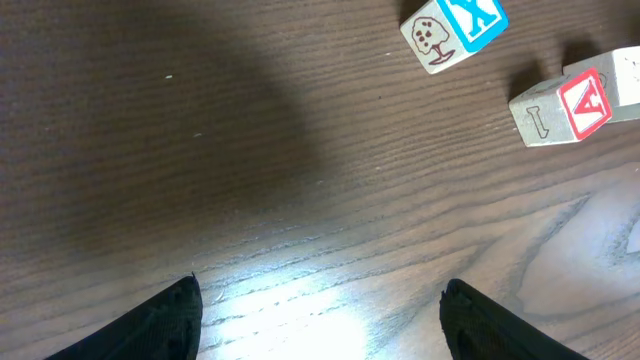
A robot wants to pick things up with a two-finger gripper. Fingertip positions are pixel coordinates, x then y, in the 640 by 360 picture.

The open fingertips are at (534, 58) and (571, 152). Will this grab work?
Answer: Yes

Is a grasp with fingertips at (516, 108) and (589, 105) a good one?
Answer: No

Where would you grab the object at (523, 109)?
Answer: [[534, 67], [541, 158]]

